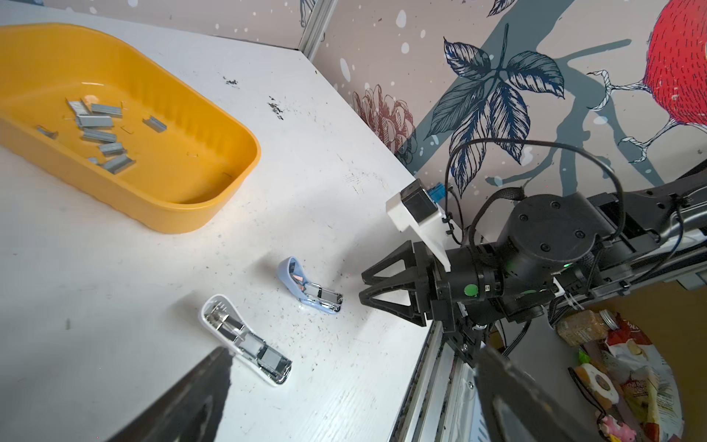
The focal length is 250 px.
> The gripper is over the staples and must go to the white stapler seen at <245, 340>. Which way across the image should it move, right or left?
right
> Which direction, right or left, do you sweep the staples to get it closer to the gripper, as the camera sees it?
right
